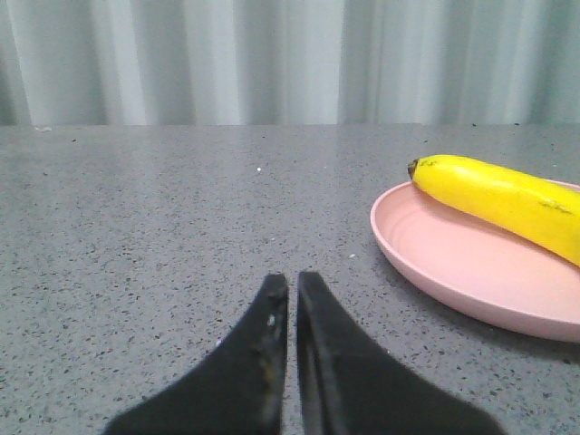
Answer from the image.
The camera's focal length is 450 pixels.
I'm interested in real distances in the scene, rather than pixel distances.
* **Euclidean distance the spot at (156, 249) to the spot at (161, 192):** 11.2cm
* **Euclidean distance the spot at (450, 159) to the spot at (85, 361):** 27.6cm
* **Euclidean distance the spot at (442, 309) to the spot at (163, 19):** 54.8cm
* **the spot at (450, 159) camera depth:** 34.2cm
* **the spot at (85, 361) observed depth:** 22.3cm
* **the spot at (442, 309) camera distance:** 26.1cm
